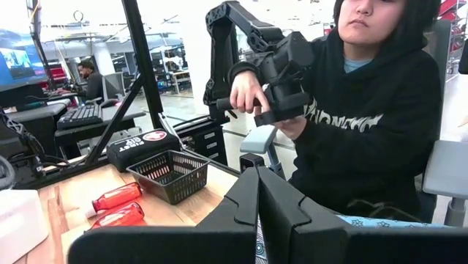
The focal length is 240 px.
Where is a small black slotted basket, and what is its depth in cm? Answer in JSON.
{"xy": [170, 174], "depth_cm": 57.7}
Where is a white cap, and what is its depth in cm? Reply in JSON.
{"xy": [88, 208], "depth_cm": 47.8}
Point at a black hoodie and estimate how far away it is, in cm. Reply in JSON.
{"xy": [364, 142], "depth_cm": 49.2}
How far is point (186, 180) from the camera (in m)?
0.458
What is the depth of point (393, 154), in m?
0.478
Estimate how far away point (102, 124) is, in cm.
100.8
